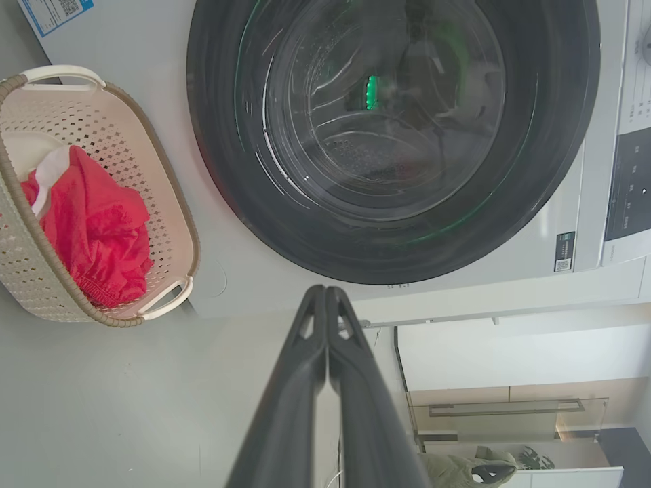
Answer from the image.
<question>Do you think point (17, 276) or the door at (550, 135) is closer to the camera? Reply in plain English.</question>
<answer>It looks like point (17, 276) is nearer.</answer>
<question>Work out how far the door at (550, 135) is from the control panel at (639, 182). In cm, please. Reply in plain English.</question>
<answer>They're about 13.4 cm apart.</answer>
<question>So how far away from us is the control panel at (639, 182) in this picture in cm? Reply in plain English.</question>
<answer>It's about 37.6 cm away.</answer>
